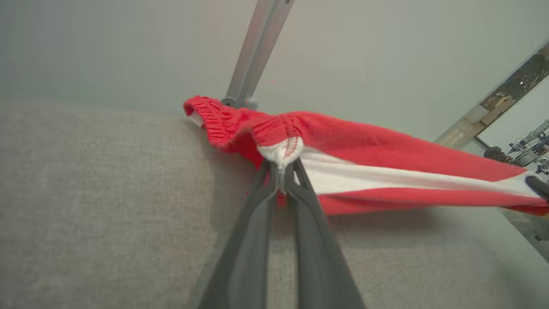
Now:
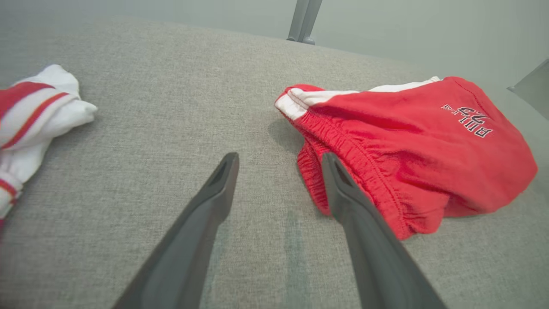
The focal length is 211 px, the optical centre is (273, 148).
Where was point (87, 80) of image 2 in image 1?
out of view
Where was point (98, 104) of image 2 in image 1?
out of view
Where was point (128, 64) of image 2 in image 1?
out of view
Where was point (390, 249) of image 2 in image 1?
on the gripper
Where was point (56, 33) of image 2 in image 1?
out of view
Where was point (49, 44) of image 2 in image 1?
out of view
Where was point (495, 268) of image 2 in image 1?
out of view
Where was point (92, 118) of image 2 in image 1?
out of view
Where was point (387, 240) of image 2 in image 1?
on the gripper
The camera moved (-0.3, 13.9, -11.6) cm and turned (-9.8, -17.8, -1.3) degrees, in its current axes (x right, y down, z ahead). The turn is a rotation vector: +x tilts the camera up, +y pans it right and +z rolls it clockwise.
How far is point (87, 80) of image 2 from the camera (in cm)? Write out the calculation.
Same point in image 1: out of view, so can't triangulate
Depth: about 17.6 cm
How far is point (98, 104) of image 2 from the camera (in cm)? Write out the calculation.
Same point in image 1: out of view, so can't triangulate
Depth: about 16.4 cm
